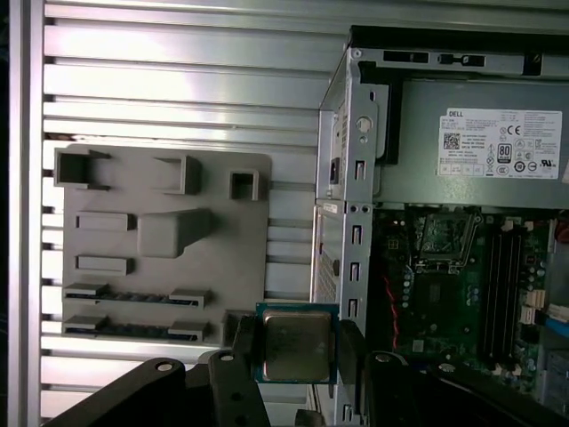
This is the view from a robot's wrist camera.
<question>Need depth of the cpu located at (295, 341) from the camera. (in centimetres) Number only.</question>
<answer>15.6</answer>
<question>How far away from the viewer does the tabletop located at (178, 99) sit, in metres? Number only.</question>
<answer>0.373</answer>
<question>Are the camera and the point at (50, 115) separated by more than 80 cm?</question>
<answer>no</answer>
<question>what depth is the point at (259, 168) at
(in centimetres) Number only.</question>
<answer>37.3</answer>
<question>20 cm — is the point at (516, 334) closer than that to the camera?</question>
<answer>no</answer>
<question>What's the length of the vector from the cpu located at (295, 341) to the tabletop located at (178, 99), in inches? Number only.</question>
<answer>12.1</answer>
